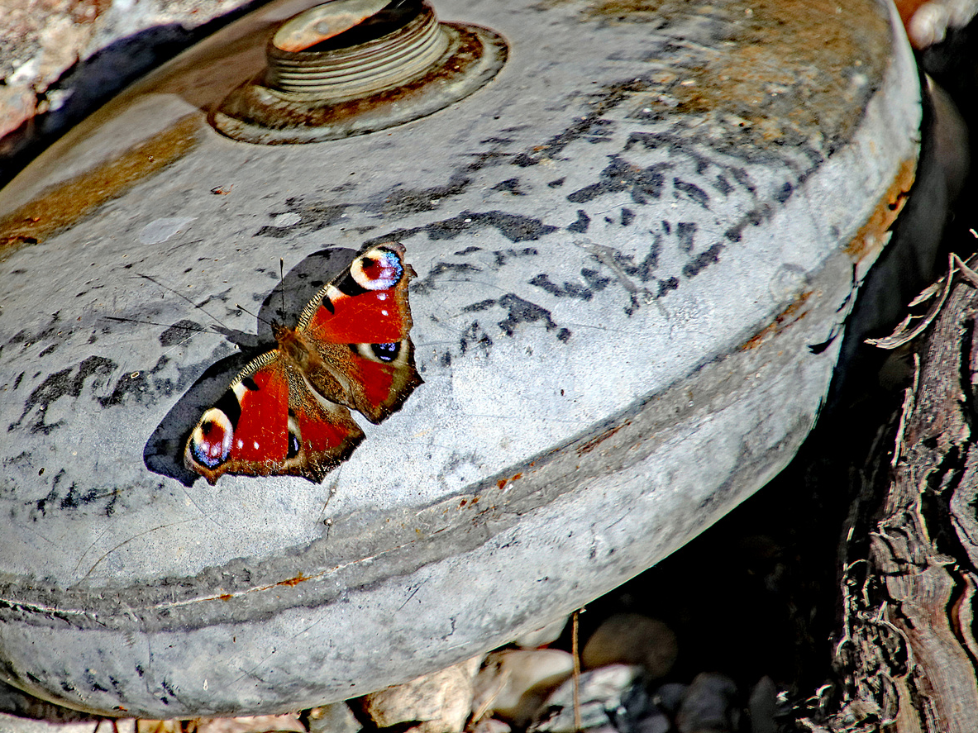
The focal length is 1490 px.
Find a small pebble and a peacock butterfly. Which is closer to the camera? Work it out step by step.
Small pebble: at (632, 644), depth ≈ 36.2 cm
Peacock butterfly: at (317, 379), depth ≈ 29.0 cm
Compare the depths: 29.0 < 36.2
Answer: peacock butterfly
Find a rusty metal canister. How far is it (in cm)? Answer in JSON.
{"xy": [544, 302], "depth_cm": 30.1}
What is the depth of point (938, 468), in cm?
31.4
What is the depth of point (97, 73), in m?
0.44
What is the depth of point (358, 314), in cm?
29.1
